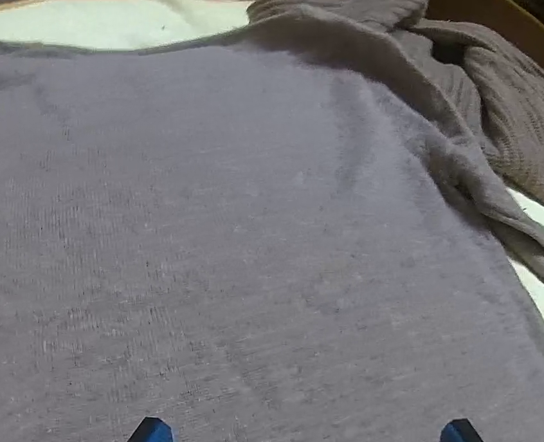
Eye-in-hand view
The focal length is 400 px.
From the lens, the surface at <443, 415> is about 14.6 centimeters away.
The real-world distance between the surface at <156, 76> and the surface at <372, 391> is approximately 23.7 centimeters.
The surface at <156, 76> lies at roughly 25.5 centimeters from the camera.
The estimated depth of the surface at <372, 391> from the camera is 14.6 centimeters.
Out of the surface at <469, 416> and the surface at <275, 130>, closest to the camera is the surface at <469, 416>.
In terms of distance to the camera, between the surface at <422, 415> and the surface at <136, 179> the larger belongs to the surface at <136, 179>.
